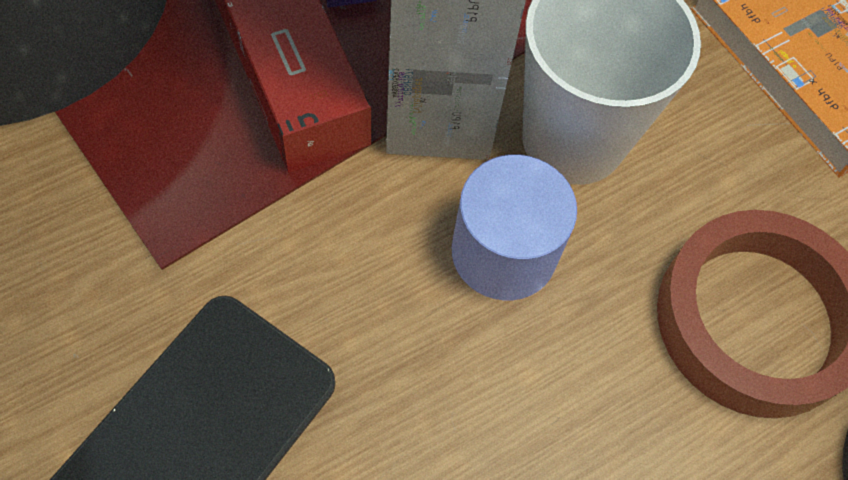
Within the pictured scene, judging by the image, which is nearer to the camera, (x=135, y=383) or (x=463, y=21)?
(x=463, y=21)

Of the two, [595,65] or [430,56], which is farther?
[595,65]

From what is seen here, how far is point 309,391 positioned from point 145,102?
187 millimetres

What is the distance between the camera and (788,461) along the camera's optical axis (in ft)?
1.47

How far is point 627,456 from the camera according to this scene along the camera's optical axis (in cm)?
44.6

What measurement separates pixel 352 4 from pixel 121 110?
14.3 centimetres

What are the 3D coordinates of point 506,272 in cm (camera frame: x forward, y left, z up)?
(44.5, -3.9, -1.5)

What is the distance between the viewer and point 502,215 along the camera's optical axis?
0.44m

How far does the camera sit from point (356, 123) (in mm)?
482

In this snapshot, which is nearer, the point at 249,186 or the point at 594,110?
the point at 594,110

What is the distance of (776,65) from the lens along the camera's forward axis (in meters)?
0.52

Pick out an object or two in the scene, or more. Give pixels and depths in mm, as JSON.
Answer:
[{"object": "cylinder", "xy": [512, 226], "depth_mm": 436}]

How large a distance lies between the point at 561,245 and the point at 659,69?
0.355 feet

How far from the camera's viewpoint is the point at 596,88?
51.7cm

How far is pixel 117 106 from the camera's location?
1.673 feet

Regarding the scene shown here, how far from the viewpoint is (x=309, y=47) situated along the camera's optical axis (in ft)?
1.60

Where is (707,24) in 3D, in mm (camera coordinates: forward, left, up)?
(557, -166, 126)

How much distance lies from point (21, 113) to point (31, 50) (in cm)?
4.9
